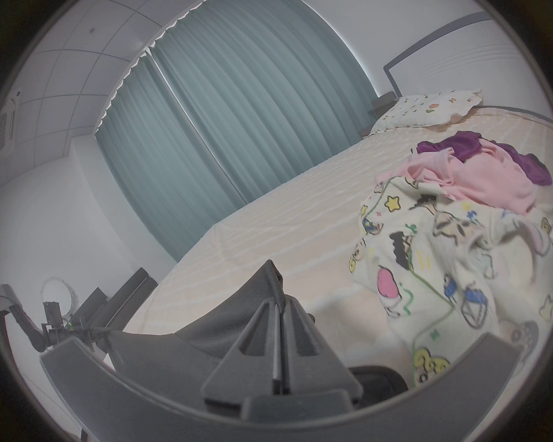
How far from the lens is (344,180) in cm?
48.0

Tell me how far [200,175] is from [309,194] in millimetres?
1384

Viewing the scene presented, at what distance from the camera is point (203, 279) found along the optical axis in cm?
43.0

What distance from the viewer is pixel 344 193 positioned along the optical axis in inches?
15.50

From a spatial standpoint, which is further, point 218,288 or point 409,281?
point 218,288

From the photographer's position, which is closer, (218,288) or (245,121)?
(218,288)

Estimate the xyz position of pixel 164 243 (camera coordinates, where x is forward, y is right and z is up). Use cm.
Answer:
(200.2, -177.1, -35.4)

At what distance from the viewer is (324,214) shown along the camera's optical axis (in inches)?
14.33

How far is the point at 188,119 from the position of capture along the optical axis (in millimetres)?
1219

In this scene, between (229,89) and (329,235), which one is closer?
(329,235)

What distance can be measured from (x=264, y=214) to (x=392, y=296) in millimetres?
598

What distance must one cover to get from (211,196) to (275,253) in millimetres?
1479

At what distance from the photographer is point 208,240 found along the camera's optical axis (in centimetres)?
88.8

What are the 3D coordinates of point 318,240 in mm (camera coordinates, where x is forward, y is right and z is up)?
(293, 84, -38)

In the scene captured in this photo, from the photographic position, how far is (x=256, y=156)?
4.453ft

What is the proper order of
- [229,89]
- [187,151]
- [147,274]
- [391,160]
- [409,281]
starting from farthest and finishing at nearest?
[147,274] > [187,151] > [229,89] > [391,160] > [409,281]

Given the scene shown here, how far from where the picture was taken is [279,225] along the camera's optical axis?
0.462m

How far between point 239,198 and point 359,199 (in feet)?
4.528

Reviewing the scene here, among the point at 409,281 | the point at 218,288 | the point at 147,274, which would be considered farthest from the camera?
the point at 147,274

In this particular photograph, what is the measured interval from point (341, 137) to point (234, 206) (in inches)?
51.31

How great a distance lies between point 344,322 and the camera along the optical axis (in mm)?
136

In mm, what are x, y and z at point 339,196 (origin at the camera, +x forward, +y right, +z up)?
(397, 178, 68)

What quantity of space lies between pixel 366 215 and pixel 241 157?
55.01 inches
